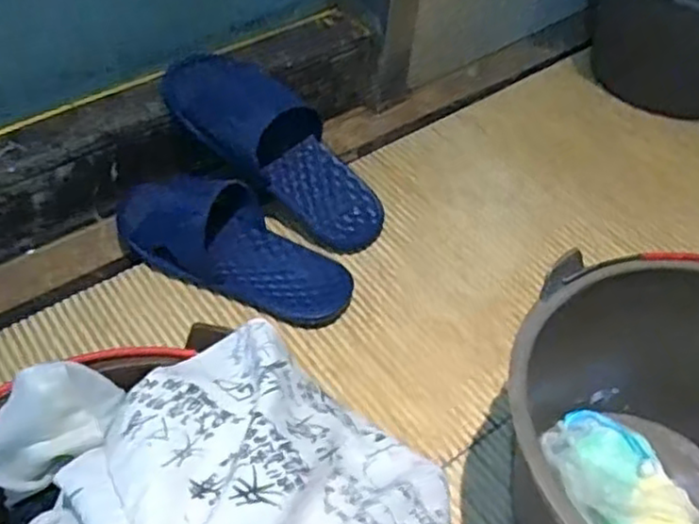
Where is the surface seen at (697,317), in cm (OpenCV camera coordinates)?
(30.6, 4.9, 64.0)

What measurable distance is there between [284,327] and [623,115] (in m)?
0.525

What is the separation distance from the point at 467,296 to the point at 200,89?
356 millimetres

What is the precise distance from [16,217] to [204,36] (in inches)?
10.87

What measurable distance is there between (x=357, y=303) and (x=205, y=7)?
36.4 centimetres

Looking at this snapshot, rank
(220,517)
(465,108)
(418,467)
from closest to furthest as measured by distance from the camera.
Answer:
(220,517) → (418,467) → (465,108)

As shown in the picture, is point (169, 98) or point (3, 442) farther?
point (169, 98)

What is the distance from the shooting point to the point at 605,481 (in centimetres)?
55.3

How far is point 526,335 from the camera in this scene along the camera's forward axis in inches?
19.22

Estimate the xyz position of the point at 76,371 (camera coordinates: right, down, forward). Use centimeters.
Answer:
(-16.1, 6.5, 40.8)

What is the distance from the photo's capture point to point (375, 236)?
2.496ft

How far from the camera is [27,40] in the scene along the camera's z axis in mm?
686

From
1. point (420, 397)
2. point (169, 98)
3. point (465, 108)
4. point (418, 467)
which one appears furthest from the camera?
point (465, 108)

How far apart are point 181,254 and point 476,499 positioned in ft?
1.169

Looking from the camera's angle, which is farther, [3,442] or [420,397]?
[420,397]

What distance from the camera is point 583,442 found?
58.2 cm

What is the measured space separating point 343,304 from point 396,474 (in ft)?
1.108

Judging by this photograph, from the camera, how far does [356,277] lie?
724 mm

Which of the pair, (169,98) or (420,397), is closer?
(420,397)

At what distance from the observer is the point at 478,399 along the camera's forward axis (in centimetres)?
64.3

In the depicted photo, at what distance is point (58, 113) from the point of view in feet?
2.320

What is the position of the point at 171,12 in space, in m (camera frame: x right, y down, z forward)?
(-0.189, -0.265, 0.740)

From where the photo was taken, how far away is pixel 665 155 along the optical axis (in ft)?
2.791
